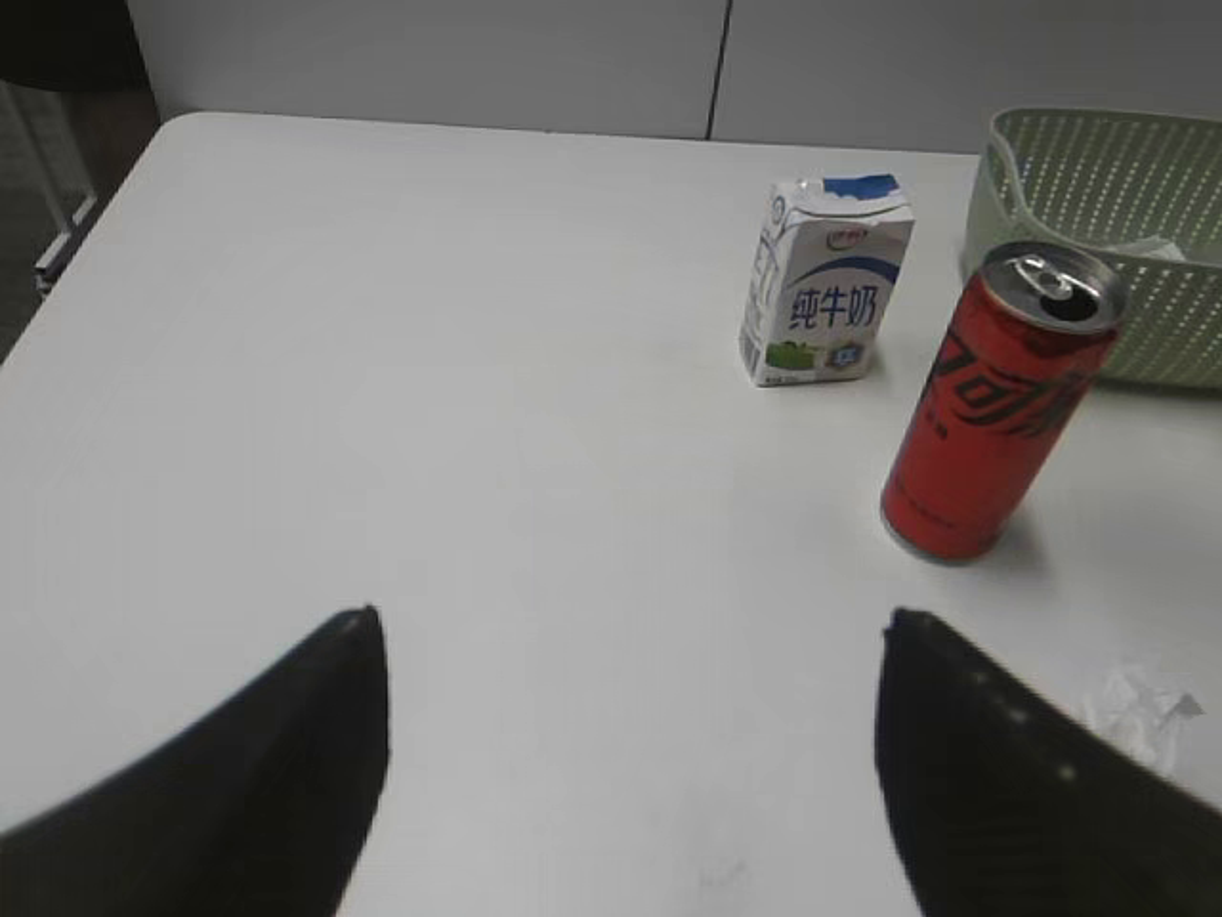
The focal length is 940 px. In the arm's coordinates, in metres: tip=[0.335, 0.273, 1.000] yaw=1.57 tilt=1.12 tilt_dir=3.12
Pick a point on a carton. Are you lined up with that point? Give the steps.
Carton: at (825, 279)
Spot straight below the gripper: below the image
Gap right in the image ≈ 0.105 m
Gap up in the image ≈ 0.303 m
Image right, in the arm's axes = (cos(yaw), sin(yaw)) = (cos(1.57), sin(1.57)) = (0.001, 1.000)
Image up, in the arm's axes = (-sin(yaw), cos(yaw)) = (-1.000, 0.001)
Move = gap right × image right + gap up × image up = 0.105 × (0.001, 1.000) + 0.303 × (-1.000, 0.001) = (-0.303, 0.105) m
New position = tip + move = (0.335, 0.273) + (-0.303, 0.105) = (0.032, 0.378) m
Distance to move = √((-0.303)² + 0.105²) = 0.321 m
Lined up (within 0.02 m)? 0.321 ≥ 0.02, so no
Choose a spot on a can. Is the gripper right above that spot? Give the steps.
Can: at (995, 405)
Spot straight below the gripper: below the image
Gap right in the image ≈ 0.148 m
Gap up in the image ≈ 0.193 m
Image right, in the arm's axes = (cos(yaw), sin(yaw)) = (cos(1.57), sin(1.57)) = (0.001, 1.000)
Image up, in the arm's axes = (-sin(yaw), cos(yaw)) = (-1.000, 0.001)
Move = gap right × image right + gap up × image up = 0.148 × (0.001, 1.000) + 0.193 × (-1.000, 0.001) = (-0.193, 0.148) m
New position = tip + move = (0.335, 0.273) + (-0.193, 0.148) = (0.142, 0.421) m
Distance to move = √((-0.193)² + 0.148²) = 0.243 m
Lined up (within 0.02 m)? 0.243 ≥ 0.02, so no
